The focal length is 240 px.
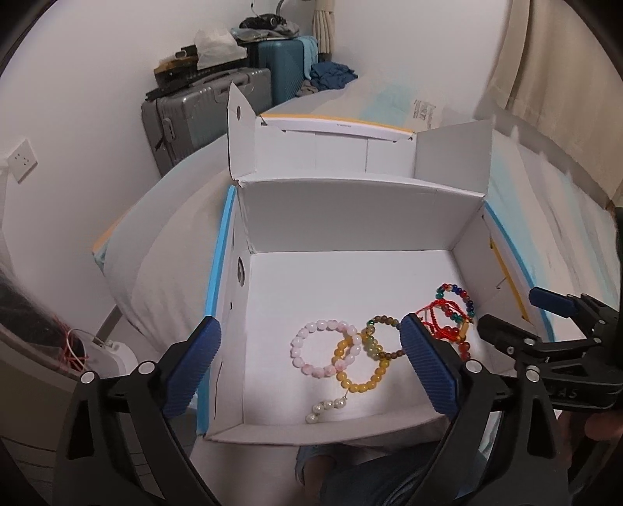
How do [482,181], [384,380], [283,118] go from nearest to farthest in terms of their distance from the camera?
1. [384,380]
2. [482,181]
3. [283,118]

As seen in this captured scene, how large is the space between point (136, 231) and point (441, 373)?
0.46 m

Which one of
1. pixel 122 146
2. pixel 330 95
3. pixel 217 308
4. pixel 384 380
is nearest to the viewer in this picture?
pixel 217 308

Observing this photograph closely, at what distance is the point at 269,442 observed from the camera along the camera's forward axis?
0.11 meters

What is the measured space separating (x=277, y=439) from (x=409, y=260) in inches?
11.71

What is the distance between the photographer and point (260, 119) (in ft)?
1.33

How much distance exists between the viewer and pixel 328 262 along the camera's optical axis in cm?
32.6

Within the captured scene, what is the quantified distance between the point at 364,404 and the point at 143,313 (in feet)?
1.07

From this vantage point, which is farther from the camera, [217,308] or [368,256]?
[368,256]

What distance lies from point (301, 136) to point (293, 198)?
9.33 inches

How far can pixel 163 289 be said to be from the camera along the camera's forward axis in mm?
292

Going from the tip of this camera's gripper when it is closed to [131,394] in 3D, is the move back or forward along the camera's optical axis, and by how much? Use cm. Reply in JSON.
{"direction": "back", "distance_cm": 8.0}

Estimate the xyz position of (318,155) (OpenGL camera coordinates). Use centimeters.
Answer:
(1.8, 19.8, -44.4)

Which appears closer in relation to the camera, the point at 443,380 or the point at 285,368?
the point at 443,380

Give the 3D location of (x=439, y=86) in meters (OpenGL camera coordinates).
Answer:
(0.659, 0.855, -0.850)

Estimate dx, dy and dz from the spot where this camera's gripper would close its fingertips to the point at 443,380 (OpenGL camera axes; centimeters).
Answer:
(4.7, -0.9, 6.5)

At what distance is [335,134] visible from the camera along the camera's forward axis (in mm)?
431

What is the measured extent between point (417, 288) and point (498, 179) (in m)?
0.61

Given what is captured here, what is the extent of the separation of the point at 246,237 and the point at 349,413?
24.2 centimetres

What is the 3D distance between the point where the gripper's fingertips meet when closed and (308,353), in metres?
0.14

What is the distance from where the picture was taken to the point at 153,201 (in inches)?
15.84

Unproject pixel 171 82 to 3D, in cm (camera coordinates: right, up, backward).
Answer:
(-41.7, 52.3, -48.9)

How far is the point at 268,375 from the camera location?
232mm

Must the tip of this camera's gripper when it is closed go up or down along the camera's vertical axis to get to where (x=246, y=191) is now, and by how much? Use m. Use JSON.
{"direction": "up", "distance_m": 0.103}

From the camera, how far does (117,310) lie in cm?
75.6

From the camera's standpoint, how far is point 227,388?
167mm

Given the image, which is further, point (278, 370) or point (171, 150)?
point (171, 150)
